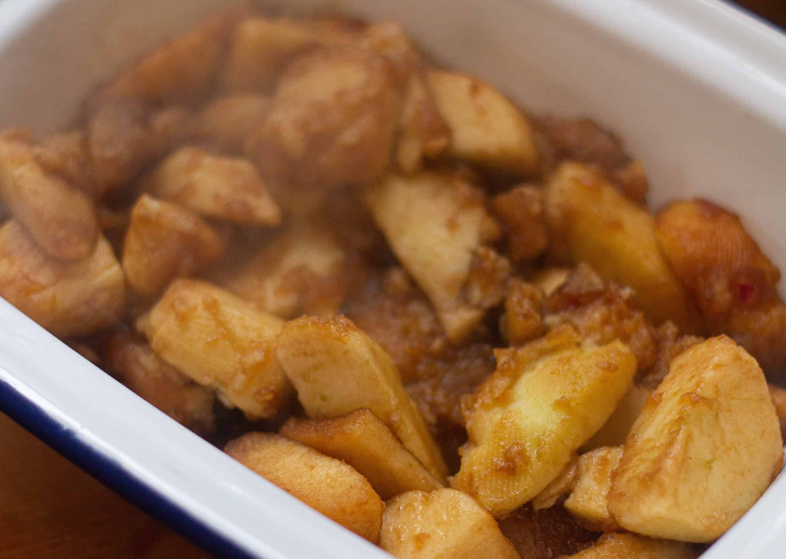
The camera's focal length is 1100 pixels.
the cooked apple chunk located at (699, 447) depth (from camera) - 23.5 cm
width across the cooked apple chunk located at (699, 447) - 3.1 cm
